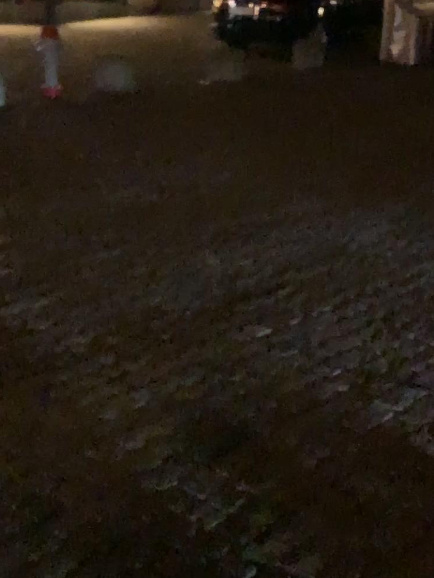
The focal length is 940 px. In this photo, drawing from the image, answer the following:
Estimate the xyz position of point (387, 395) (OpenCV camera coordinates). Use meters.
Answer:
(0.56, 0.35, 3.11)

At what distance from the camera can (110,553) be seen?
7.39 feet

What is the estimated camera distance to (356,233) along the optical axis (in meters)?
4.88

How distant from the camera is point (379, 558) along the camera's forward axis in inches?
89.4

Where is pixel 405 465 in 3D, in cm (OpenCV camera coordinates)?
(54, 51, 269)

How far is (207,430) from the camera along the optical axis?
287 centimetres

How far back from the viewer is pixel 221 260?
4.41 m

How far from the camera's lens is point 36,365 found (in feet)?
10.7

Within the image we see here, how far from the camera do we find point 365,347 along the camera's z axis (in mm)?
3487

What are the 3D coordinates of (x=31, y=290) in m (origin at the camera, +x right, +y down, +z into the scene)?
(-0.77, 0.01, 3.97)

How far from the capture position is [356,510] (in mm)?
2467

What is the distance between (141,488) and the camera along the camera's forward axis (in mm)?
2544
